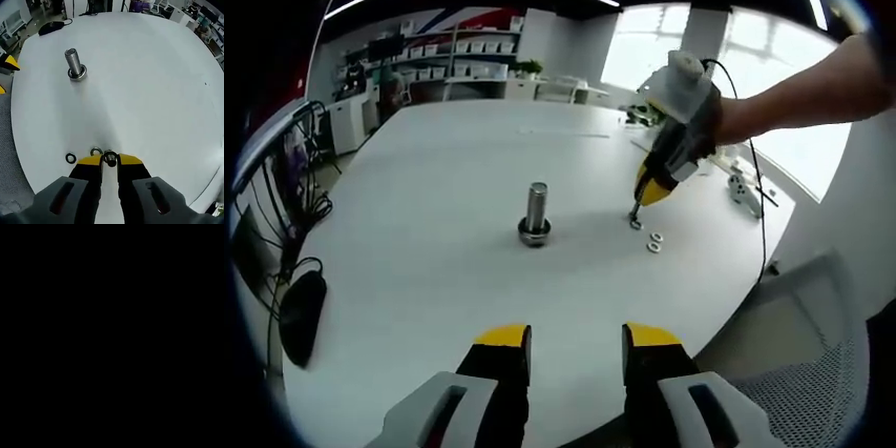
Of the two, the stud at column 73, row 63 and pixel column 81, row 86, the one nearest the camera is the stud at column 73, row 63.
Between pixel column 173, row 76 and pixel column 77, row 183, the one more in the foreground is pixel column 77, row 183.
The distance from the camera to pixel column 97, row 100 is 17.2 cm.
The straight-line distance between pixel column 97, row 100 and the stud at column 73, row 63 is 7.6 cm.
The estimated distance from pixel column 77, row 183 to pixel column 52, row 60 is 25.7 cm.
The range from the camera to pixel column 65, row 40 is 21.1 cm.
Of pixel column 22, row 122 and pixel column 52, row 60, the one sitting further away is pixel column 52, row 60.
